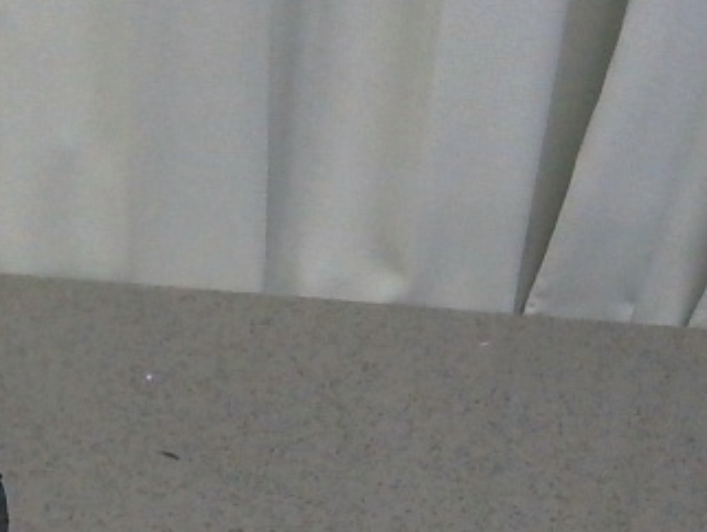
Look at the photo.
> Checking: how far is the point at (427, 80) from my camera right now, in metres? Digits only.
0.583
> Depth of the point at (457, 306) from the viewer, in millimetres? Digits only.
666
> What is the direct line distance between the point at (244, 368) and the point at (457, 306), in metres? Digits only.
0.178
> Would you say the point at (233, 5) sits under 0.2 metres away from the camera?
No.
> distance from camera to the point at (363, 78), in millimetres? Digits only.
586
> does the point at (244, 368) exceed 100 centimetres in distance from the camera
No.
